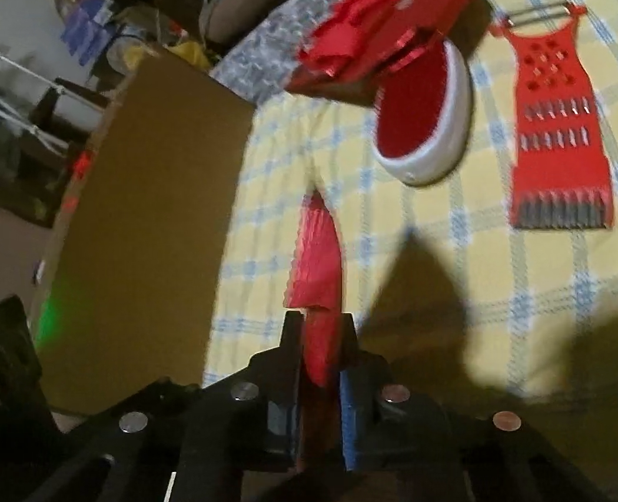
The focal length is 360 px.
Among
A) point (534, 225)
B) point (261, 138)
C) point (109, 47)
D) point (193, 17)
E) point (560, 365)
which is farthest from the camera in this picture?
point (109, 47)

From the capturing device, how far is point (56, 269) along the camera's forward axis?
208mm

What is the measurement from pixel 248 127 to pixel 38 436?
0.345m

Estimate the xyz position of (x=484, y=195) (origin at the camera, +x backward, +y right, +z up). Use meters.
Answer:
(-0.166, 0.088, 0.027)

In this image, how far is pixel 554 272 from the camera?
0.129 meters

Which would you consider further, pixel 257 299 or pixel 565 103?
pixel 257 299

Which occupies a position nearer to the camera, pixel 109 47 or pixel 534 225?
pixel 534 225

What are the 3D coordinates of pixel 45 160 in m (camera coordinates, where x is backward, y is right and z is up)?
(-1.019, -0.951, 0.304)

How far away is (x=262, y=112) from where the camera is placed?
369mm

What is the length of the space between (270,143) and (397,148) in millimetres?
175

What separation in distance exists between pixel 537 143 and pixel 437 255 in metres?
0.076

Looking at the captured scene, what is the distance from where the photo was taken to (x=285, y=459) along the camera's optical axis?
0.224ft

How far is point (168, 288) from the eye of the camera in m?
0.274

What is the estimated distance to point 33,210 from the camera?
126.1 cm

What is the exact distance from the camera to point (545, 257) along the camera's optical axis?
134 mm

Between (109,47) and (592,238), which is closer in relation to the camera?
(592,238)

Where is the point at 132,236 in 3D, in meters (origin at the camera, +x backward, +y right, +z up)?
(-0.256, -0.136, 0.010)

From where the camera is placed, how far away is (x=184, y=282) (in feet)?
0.942

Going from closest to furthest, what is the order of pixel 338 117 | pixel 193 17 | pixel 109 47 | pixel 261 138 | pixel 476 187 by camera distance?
pixel 476 187 → pixel 338 117 → pixel 261 138 → pixel 193 17 → pixel 109 47

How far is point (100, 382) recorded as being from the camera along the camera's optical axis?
21.8cm

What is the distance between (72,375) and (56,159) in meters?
1.192

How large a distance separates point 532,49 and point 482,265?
0.130 meters

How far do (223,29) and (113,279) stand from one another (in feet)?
3.357
